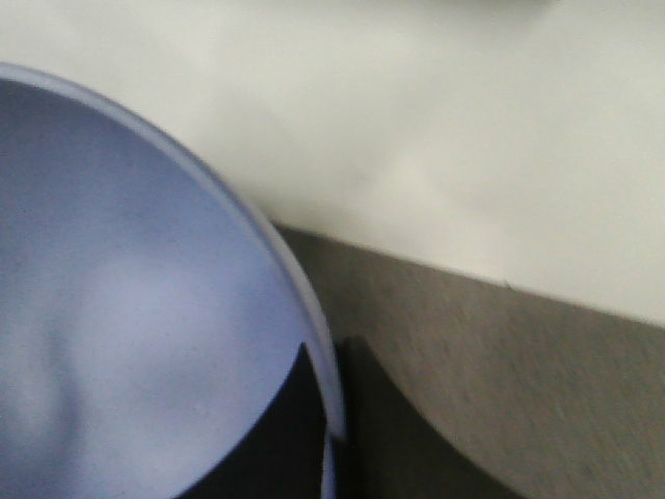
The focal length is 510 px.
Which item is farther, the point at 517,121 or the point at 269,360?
the point at 517,121

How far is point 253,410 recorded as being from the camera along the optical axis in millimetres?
137

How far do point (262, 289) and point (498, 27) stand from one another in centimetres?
23.0

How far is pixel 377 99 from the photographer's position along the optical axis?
13.53 inches

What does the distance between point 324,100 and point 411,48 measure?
0.075 meters

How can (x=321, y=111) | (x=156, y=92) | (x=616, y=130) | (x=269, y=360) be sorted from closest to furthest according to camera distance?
(x=269, y=360), (x=616, y=130), (x=321, y=111), (x=156, y=92)

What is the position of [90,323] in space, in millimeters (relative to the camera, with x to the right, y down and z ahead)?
(-71, 25, 149)

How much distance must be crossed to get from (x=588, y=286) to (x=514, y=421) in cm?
12.6

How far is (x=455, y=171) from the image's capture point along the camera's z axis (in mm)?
367

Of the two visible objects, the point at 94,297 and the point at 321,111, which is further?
the point at 321,111

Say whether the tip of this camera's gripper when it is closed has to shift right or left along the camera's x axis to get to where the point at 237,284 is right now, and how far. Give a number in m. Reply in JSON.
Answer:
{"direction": "left", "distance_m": 0.027}

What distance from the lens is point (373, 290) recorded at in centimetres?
45.1

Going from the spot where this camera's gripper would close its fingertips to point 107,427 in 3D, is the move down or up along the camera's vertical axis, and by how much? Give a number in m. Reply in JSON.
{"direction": "down", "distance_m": 0.023}

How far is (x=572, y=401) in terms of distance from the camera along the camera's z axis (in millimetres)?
383

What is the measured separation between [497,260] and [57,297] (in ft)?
1.154

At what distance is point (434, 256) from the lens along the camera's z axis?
17.65 inches

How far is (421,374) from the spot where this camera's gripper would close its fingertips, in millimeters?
299

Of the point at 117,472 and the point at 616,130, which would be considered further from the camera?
the point at 616,130

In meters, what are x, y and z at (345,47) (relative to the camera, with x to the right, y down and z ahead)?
(0.006, -0.121, 0.323)

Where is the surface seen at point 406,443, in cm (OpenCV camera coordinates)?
(1.0, 2.9, 7.3)

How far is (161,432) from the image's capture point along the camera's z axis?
0.145 metres

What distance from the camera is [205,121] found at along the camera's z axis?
41.3 centimetres

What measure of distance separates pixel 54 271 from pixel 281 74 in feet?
0.805

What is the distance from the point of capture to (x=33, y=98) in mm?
109

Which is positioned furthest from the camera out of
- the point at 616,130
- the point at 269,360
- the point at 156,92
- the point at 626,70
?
the point at 156,92

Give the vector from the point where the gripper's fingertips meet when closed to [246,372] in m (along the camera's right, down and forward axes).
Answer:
(-0.025, 0.004, 0.020)
